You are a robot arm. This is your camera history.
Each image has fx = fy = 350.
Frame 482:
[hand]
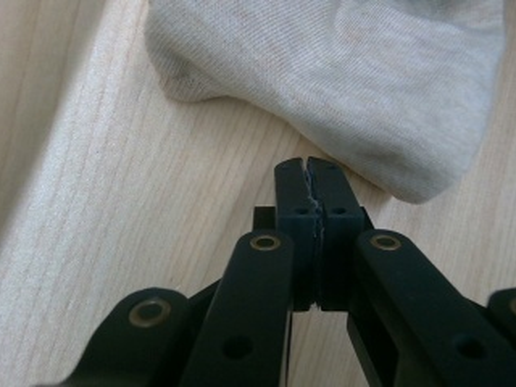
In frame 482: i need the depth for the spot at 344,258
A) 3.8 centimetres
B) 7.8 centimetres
B)
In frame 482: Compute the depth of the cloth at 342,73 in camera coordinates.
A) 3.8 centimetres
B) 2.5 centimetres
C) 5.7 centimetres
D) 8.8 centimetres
D)
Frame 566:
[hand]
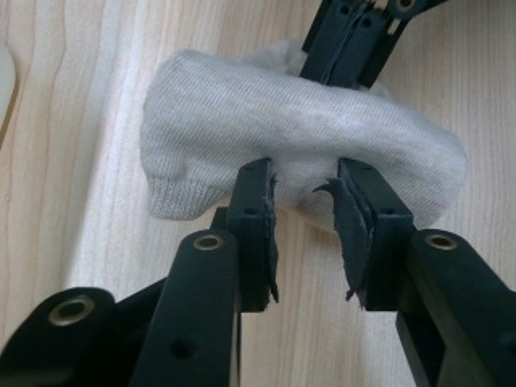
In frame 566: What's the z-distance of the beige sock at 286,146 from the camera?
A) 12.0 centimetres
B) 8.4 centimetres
B)
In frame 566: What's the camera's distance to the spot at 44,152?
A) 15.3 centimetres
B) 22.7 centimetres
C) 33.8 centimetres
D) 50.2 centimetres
A)
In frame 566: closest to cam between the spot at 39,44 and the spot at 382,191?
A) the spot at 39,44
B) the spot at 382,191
B)
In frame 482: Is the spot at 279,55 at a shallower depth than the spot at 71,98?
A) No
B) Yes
B)
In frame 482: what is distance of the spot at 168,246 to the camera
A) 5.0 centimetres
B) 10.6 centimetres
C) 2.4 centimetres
B)
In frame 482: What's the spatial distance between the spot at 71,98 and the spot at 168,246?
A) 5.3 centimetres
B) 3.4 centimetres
A)
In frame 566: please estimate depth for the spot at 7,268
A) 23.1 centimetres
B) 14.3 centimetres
B)
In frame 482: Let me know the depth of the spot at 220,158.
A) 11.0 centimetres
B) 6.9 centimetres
A)
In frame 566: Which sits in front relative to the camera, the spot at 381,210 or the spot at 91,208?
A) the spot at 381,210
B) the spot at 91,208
A)
